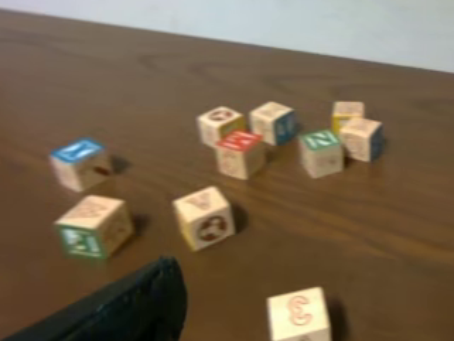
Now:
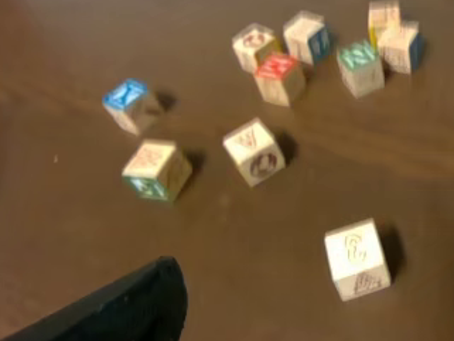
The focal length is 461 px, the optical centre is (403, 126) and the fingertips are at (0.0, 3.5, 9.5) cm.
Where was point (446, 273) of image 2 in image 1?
out of view
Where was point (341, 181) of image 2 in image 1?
[290, 253]
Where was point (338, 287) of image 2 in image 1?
out of view
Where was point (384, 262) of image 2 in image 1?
[329, 327]
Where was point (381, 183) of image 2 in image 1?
[329, 258]
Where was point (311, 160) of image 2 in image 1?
[262, 231]
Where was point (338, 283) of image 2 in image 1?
out of view
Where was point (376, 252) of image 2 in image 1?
[322, 316]
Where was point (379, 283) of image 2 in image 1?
out of view
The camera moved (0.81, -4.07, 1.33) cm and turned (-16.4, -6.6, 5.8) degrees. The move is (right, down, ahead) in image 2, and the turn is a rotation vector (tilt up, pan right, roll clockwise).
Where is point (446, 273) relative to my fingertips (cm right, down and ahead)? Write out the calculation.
Match in image 1: out of view, so can't triangulate
Depth ≈ 28.0 cm
Right of the camera = (x - centre x) * depth / focal length = (446 - 403) * 28.0 / 461 = 2.6 cm
Down from the camera = (y - centre y) * depth / focal length = (273 - 126) * 28.0 / 461 = 8.9 cm
Offset = (right, down, depth) - fingertips = (2.6, 8.9, 28.0) - (0.0, 3.5, 9.5) = (2.6, 5.4, 18.5) cm
Is that point where the fingertips would close? no
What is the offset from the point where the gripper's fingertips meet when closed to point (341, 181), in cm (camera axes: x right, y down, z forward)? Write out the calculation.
Match in image 1: (290, 253)
Lens distortion: small
With the camera's turn undone = (290, 253) rotated by (16.4, 6.6, -5.8) degrees = (354, 124)
Parallax in y = 124 - 181 = -57 px
Pixels from centre = 124 - 126 = -2 px
Depth = (focal length * move down - pixels from centre * move ahead) / parallax = (461 * (-4.07) - (-2) * 1.33) / (-57) = (-1876.27 - (-2.66)) / (-57) = -1873.61 / (-57) = 32.9 cm
Right of the camera = (x - centre x) * depth / focal length = (341 - 403) * 32.9 / 461 = -4.4 cm
Down from the camera = (y - centre y) * depth / focal length = (181 - 126) * 32.9 / 461 = 3.9 cm
Offset = (right, down, depth) - fingertips = (-4.4, 3.9, 32.9) - (0.0, 3.5, 9.5) = (-4.4, 0.4, 23.4) cm
Is that point where the fingertips would close? no
